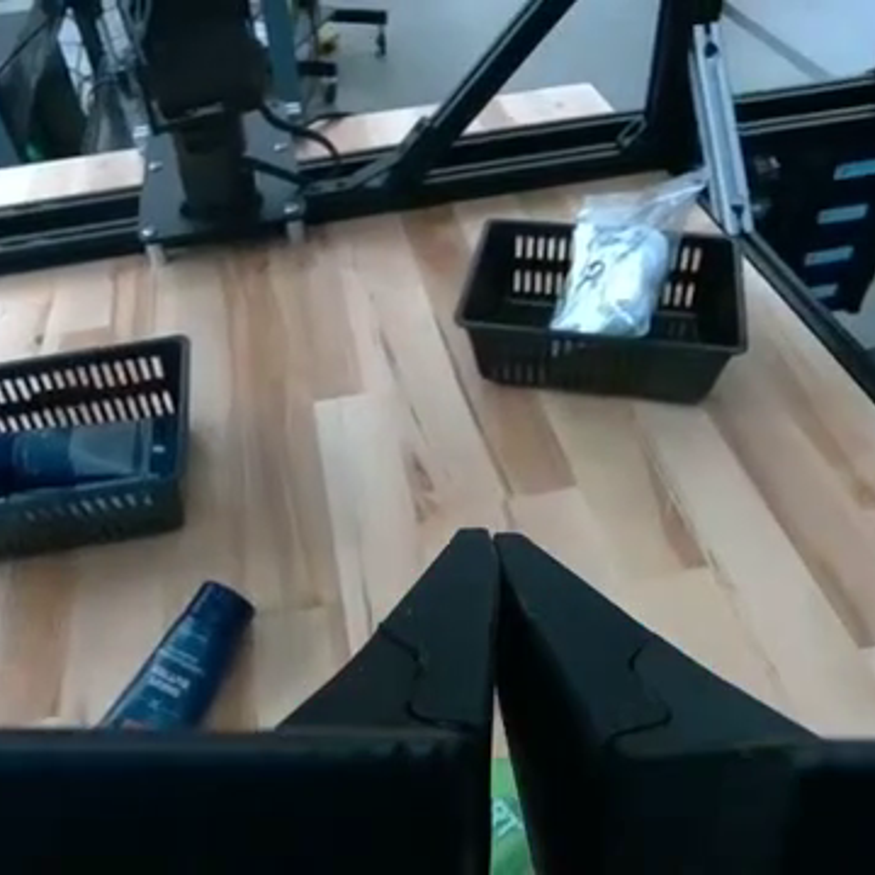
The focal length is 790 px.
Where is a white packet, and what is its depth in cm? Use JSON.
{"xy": [630, 222], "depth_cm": 45.7}
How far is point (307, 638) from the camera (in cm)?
36.8
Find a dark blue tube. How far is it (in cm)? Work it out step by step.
Location: (171, 693)
Edge pixels: (157, 650), (215, 694)
Size in the image = √((215 − 157)² + (694 − 650)²) = 73 px
True size ≈ 3.2 cm
Depth = focal length × true size / size in the image = 790 × 3.2 / 73 = 34.6 cm
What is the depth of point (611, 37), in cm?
293.6
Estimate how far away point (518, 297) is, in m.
0.530
